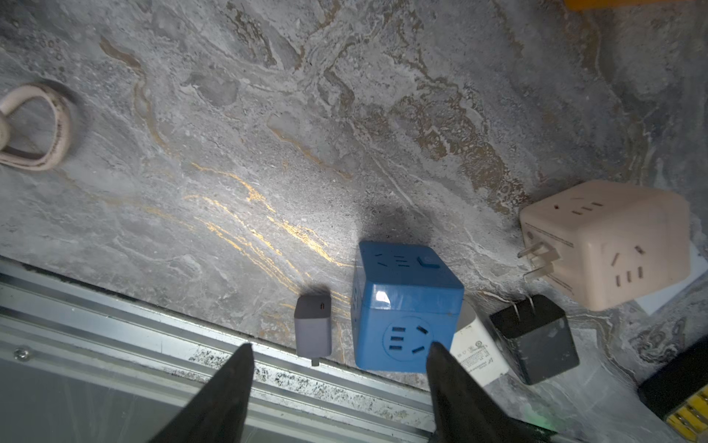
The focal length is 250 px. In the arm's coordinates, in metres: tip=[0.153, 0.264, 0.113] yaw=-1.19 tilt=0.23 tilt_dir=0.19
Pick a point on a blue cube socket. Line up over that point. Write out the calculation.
Blue cube socket: pixel (409, 292)
Spot straight below the gripper: (340, 251)
Offset right in the picture ≈ 0.039 m
Offset up in the picture ≈ -0.002 m
Picture right, in the arm's axes = (cos(yaw), sin(yaw)) = (cos(-1.19), sin(-1.19)) = (0.372, -0.928)
Picture up, in the arm's axes = (-sin(yaw), cos(yaw)) = (0.928, 0.372)
Move = offset right * picture right + offset up * picture up = 0.039 * (0.372, -0.928) + (-0.002) * (0.928, 0.372) = (0.013, -0.037) m
Goal = tip + move = (0.153, 0.264) + (0.013, -0.037) = (0.166, 0.227) m
Length of the move = sqrt(0.013^2 + (-0.037)^2) = 0.039 m
Lined up before the move (within 0.02 m)? 0.039 >= 0.02, so no
